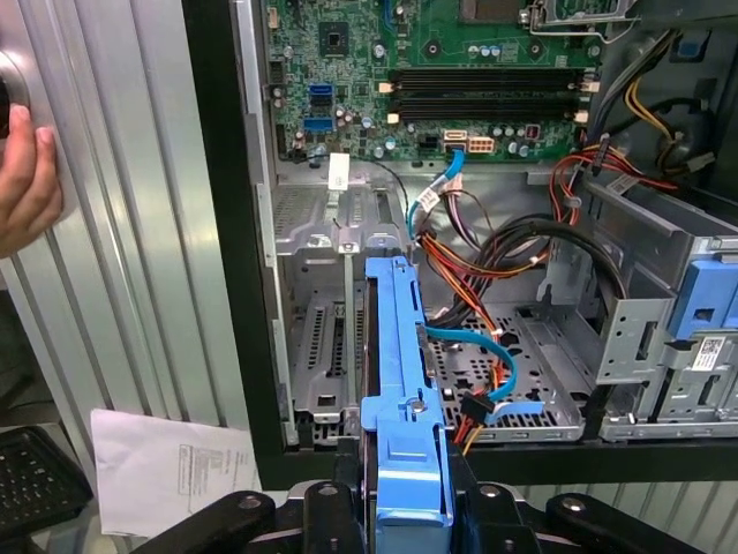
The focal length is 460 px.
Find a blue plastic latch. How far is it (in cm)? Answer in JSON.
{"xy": [406, 414], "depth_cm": 13.9}
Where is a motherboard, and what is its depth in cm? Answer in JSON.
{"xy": [377, 80], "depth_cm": 33.7}
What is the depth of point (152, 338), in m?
0.459
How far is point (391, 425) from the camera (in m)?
0.134
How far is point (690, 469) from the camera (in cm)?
30.2
